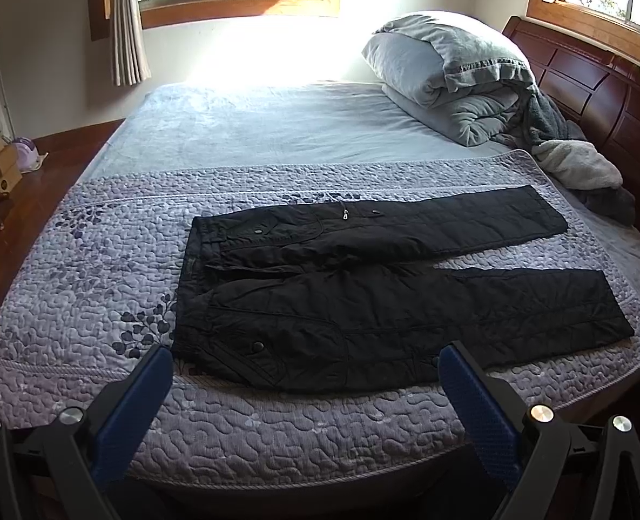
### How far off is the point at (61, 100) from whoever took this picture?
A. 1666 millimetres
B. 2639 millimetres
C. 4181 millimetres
A

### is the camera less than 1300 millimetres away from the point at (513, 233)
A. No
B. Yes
B

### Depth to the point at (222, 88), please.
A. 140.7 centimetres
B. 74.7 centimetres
A

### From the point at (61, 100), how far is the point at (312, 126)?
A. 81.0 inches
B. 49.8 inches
A

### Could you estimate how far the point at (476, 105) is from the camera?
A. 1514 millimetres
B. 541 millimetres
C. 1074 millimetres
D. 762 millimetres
C

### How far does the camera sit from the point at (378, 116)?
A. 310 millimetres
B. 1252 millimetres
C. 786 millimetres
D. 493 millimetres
B

